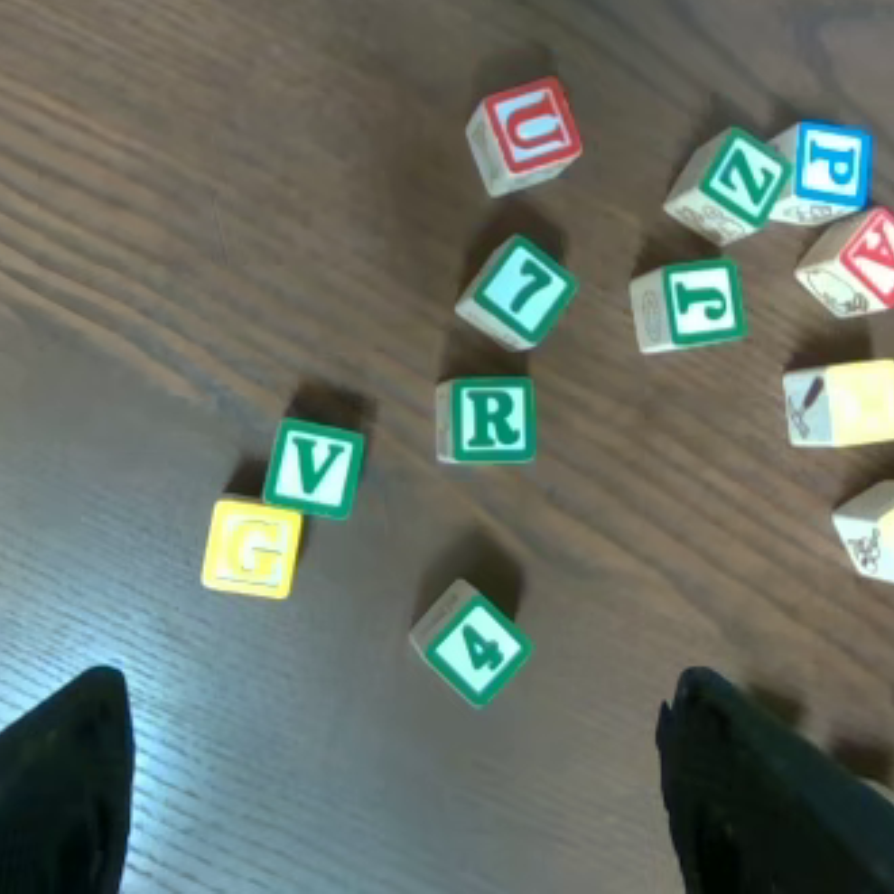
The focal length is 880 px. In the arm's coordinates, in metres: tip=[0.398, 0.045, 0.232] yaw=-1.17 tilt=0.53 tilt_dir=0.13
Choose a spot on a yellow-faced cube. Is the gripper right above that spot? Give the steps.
Yellow-faced cube: at (250, 551)
Where the gripper would land: (293, 538)
Offset right in the picture ≈ -0.015 m
Offset up in the picture ≈ -0.005 m
Picture right, in the arm's axes = (cos(yaw), sin(yaw)) = (cos(-1.17), sin(-1.17)) = (0.390, -0.921)
Picture up, in the arm's axes = (-sin(yaw), cos(yaw)) = (0.921, 0.390)
Move = offset right × picture right + offset up × picture up = -0.015 × (0.390, -0.921) + (-0.005) × (0.921, 0.390) = (-0.010, 0.012) m
Target = tip + move = (0.398, 0.045) + (-0.010, 0.012) = (0.388, 0.057) m
Distance to move = √((-0.010)² + 0.012²) = 0.016 m
Lined up (within 0.02 m)? 0.016 < 0.02, so yes
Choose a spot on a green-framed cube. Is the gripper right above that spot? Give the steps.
Green-framed cube: at (321, 451)
Where the gripper would land: (293, 538)
Offset right in the picture ≈ 0.008 m
Offset up in the picture ≈ 0.030 m
Picture right, in the arm's axes = (cos(yaw), sin(yaw)) = (cos(-1.17), sin(-1.17)) = (0.390, -0.921)
Picture up, in the arm's axes = (-sin(yaw), cos(yaw)) = (0.921, 0.390)
Move = offset right × picture right + offset up × picture up = 0.008 × (0.390, -0.921) + 0.030 × (0.921, 0.390) = (0.031, 0.004) m
Target = tip + move = (0.398, 0.045) + (0.031, 0.004) = (0.429, 0.049) m
Distance to move = √(0.031² + 0.004²) = 0.031 m
Lined up (within 0.02 m)? 0.031 ≥ 0.02, so no
